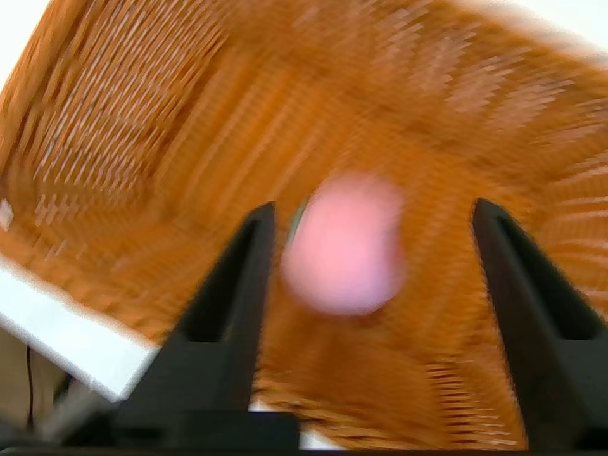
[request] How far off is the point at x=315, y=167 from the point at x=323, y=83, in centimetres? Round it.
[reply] 6cm
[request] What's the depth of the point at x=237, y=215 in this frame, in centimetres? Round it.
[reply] 27cm
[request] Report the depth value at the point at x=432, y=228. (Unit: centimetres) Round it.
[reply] 26cm
